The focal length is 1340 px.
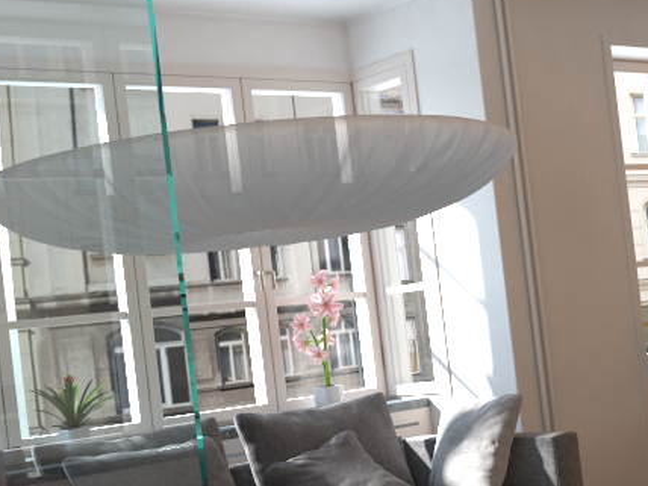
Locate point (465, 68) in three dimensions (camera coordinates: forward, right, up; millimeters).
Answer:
(6365, 672, 821)

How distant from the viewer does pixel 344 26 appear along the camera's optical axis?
7.07m

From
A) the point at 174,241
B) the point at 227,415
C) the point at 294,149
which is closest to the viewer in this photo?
the point at 174,241

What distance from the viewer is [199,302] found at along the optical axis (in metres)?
54.9

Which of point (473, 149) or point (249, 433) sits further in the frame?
point (249, 433)

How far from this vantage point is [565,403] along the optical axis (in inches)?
250

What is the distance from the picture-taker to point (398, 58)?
22.1 feet

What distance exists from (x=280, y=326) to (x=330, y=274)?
300 cm

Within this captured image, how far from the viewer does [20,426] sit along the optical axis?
7.44ft

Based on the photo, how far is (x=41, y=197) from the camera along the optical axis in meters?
2.15

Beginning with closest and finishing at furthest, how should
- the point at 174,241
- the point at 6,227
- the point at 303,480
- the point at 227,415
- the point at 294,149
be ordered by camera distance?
1. the point at 174,241
2. the point at 6,227
3. the point at 294,149
4. the point at 303,480
5. the point at 227,415

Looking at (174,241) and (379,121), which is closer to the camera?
(174,241)

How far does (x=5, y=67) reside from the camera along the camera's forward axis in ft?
7.33

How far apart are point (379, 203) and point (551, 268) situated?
3194 mm

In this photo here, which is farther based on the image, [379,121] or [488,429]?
[488,429]

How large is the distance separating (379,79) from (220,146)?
12.9 ft

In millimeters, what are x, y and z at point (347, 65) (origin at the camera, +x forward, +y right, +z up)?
(7052, 125, 920)

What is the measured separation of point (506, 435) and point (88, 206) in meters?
3.82

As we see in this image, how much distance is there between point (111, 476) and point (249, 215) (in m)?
1.33

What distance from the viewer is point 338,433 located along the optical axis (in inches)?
231

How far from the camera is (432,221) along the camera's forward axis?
6599 millimetres

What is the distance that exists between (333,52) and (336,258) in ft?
160

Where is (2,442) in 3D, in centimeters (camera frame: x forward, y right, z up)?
(233, -55, -35)
